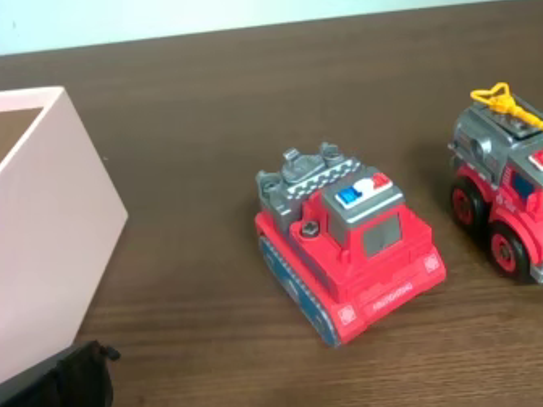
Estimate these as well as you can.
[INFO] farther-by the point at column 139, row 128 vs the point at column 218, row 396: 205 mm
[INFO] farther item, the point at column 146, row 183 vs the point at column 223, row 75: The point at column 223, row 75
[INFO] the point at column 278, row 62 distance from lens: 523 mm
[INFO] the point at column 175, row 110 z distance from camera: 484 mm
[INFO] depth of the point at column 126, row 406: 276 mm
